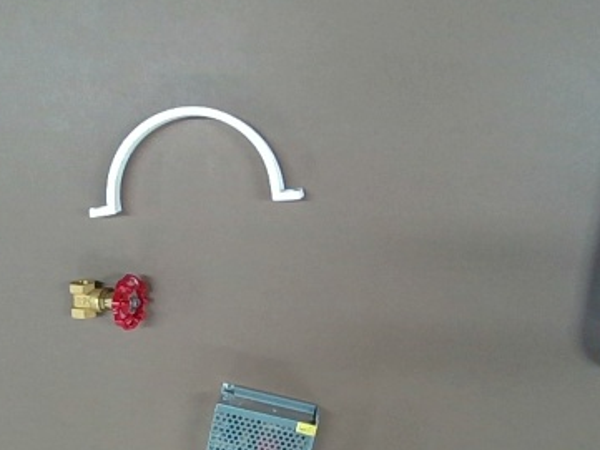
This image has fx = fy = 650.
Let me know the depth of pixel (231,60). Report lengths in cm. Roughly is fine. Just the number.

60

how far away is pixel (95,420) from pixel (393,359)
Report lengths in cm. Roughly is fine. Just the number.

31

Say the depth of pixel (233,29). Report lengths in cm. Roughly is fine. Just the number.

60

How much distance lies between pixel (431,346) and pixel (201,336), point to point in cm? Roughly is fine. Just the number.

23

